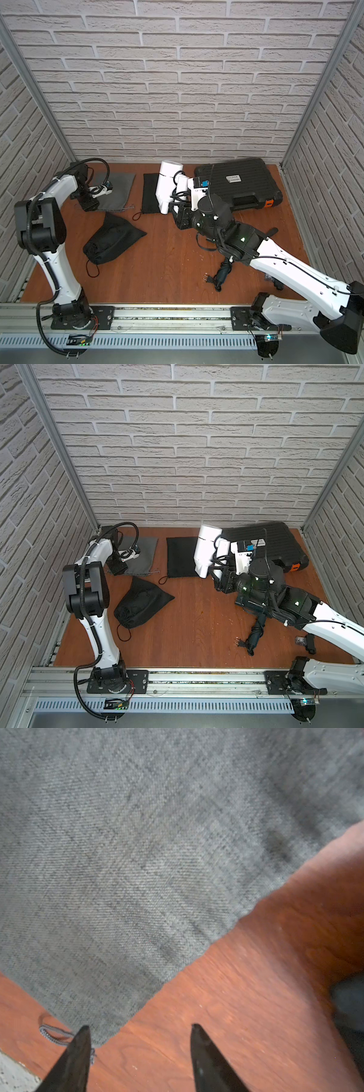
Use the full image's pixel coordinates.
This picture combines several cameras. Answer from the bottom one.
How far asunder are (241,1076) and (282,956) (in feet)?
0.311

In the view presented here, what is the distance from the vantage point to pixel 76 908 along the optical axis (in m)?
0.104

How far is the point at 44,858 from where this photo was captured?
3.80 inches

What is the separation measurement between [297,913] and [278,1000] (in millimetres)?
51

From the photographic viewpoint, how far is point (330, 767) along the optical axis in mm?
81

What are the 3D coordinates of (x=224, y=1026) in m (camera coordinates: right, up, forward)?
(0.026, -0.071, 0.139)

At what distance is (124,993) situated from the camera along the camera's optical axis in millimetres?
120

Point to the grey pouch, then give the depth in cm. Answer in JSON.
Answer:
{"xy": [108, 869], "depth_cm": 9.6}

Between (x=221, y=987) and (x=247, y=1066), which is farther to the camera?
(x=247, y=1066)

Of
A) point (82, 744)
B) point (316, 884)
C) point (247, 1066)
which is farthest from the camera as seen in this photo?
point (247, 1066)

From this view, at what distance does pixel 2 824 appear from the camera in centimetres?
9.2

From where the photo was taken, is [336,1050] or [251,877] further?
[336,1050]

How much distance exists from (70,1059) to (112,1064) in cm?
12.1

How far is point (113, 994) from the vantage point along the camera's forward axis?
120mm

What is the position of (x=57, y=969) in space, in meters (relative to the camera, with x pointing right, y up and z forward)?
(-0.077, -0.035, 0.114)

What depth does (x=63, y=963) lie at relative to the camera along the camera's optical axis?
113 millimetres

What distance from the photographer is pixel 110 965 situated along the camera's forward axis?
114mm

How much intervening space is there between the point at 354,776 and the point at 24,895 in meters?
0.152
